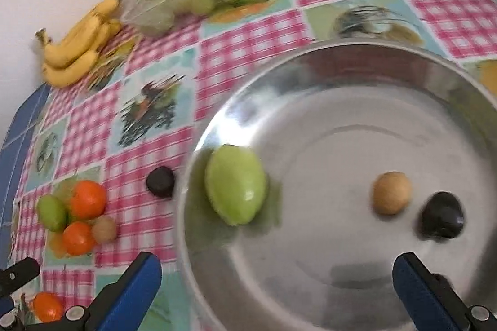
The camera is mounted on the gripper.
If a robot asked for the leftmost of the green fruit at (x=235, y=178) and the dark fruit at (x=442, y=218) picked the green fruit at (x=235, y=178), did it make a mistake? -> no
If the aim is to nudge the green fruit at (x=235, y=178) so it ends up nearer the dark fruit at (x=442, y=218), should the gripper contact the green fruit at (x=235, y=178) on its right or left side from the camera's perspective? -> left
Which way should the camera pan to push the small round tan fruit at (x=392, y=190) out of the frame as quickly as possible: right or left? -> left
